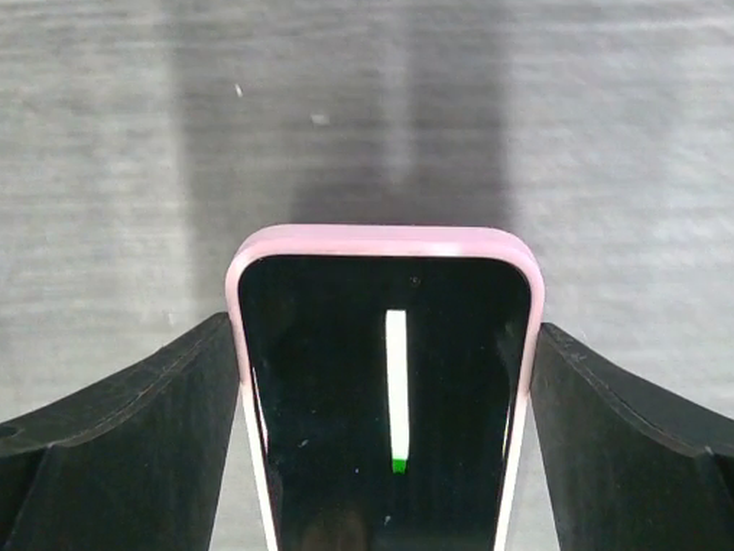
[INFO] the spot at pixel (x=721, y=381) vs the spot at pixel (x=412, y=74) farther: the spot at pixel (x=721, y=381)
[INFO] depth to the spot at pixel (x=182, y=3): 0.138 meters
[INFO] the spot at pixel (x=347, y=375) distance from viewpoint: 0.143 meters
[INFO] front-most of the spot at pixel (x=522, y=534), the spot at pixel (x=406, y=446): the spot at pixel (x=406, y=446)
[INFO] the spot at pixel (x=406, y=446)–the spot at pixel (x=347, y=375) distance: 0.027 meters
